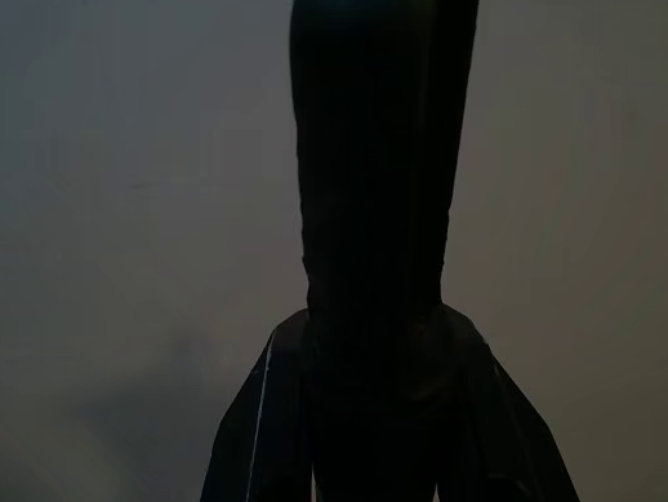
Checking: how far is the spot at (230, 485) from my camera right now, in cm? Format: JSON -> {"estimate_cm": 6.4}
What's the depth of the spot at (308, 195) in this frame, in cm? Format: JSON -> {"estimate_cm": 6.0}
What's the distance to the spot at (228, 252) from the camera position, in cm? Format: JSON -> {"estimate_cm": 30.5}
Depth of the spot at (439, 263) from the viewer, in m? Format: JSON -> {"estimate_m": 0.070}
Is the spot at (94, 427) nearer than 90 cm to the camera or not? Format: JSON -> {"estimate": true}
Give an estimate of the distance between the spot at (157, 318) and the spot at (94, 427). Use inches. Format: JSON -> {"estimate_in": 4.8}
